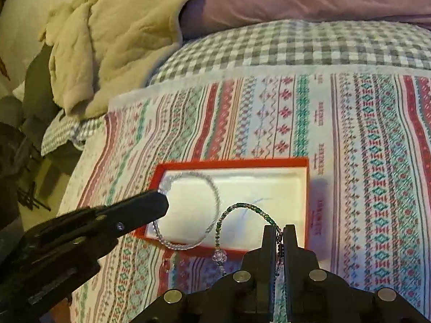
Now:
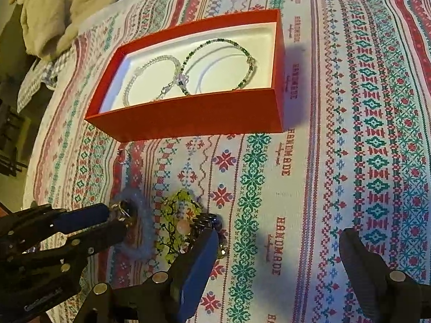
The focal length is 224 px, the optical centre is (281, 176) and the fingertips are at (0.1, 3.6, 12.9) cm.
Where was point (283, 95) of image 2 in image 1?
[309, 232]
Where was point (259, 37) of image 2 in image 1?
[291, 181]
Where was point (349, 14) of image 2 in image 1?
[367, 140]
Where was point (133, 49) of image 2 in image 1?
[172, 168]
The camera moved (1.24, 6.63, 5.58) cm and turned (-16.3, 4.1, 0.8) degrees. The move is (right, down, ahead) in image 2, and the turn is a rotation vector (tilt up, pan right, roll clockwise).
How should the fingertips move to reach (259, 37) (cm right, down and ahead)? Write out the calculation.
Same point in image 1: (291, 181)
Lens distortion: too large to triangulate
Estimated depth ≈ 17.6 cm
Right of the camera ≈ -2.0 cm
Down from the camera ≈ -12.7 cm
Offset = (right, down, depth) − fingertips = (-2.0, -12.7, 17.6) − (0.1, 3.6, 12.9) = (-2.1, -16.3, 4.7) cm
Between the fingers? no
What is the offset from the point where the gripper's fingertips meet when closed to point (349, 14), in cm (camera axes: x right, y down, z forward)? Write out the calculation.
Same point in image 1: (367, 140)
Lens distortion: too large to triangulate
Estimated depth ≈ 21.1 cm
Right of the camera ≈ 8.3 cm
Down from the camera ≈ -19.7 cm
Offset = (right, down, depth) − fingertips = (8.3, -19.7, 21.1) − (0.1, 3.6, 12.9) = (8.2, -23.3, 8.2) cm
Between the fingers? no
